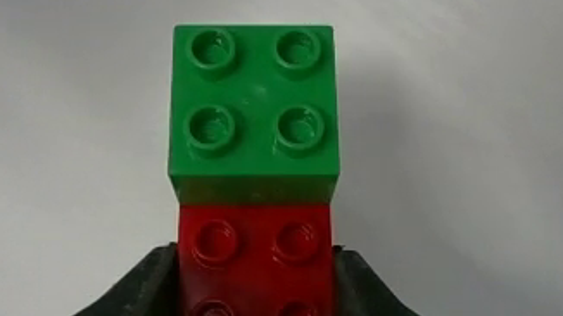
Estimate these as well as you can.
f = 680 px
Looking at the picture, what's the actual width of the green studded square brick? Give it in millimetres. A rough figure will do. Say it as you would aloud.
=> Thirty-one millimetres.
Find the depth of the red lego. Give it in millimetres. A rough figure will do. Say it as you would aloud.
=> One hundred thirty-seven millimetres.
